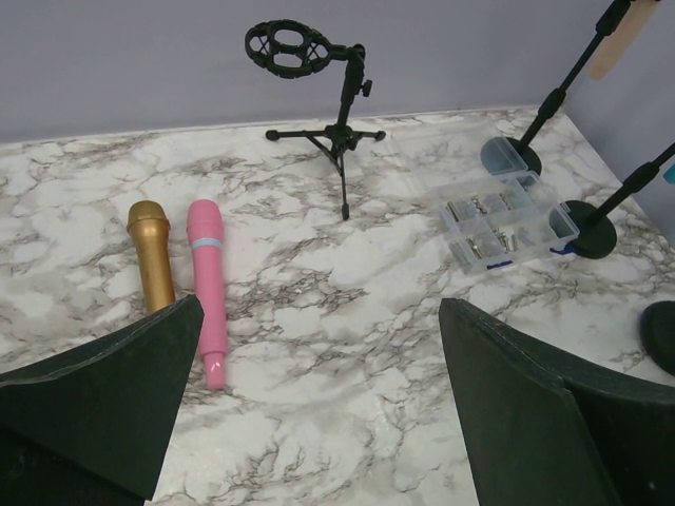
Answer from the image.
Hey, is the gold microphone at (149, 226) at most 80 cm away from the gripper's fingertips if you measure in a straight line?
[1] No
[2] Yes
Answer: [2]
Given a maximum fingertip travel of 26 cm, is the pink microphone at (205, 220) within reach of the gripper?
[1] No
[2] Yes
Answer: [1]
